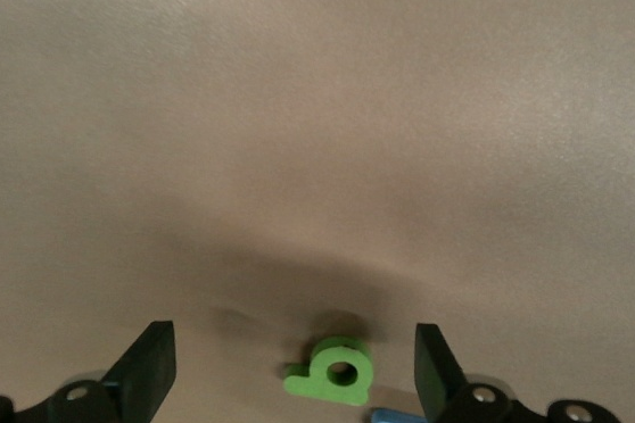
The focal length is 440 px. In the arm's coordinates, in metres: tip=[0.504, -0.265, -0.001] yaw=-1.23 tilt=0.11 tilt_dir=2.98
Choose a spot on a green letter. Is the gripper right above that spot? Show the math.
Green letter: pixel (332, 372)
Where the gripper would land: (296, 342)
Gap right in the picture ≈ 0.014 m
Gap up in the picture ≈ -0.011 m
Picture right, in the arm's axes = (cos(yaw), sin(yaw)) = (cos(-1.23), sin(-1.23)) = (0.334, -0.942)
Picture up, in the arm's axes = (-sin(yaw), cos(yaw)) = (0.942, 0.334)
Move = gap right × picture right + gap up × picture up = 0.014 × (0.334, -0.942) + (-0.011) × (0.942, 0.334) = (-0.006, -0.017) m
New position = tip + move = (0.504, -0.265) + (-0.006, -0.017) = (0.498, -0.282) m
Distance to move = √((-0.006)² + (-0.017)²) = 0.018 m
Lined up (within 0.02 m)? 0.018 < 0.02, so yes
